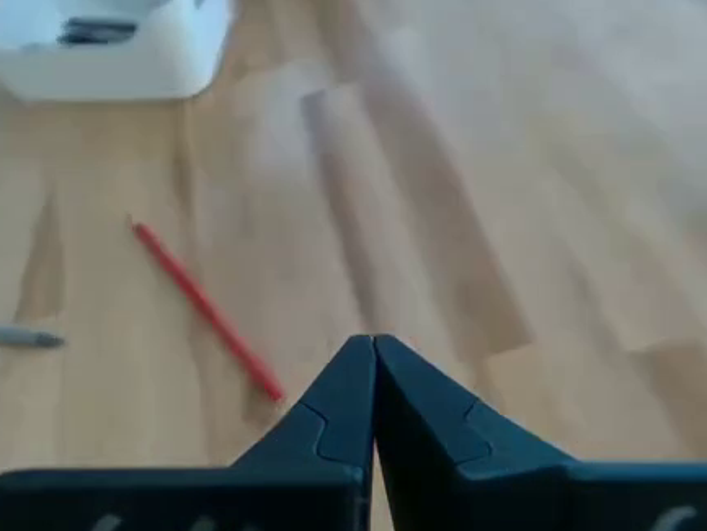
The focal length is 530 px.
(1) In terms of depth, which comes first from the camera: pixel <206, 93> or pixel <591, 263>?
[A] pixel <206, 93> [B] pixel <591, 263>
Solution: [B]
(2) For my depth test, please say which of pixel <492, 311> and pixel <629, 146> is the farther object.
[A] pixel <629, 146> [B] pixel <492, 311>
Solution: [A]
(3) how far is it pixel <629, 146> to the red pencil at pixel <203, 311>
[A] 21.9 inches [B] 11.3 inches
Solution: [B]
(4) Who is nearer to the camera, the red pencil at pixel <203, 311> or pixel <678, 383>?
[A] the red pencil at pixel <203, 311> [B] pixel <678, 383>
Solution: [B]
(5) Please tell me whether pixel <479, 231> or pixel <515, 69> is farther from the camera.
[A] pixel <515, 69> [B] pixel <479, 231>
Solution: [A]
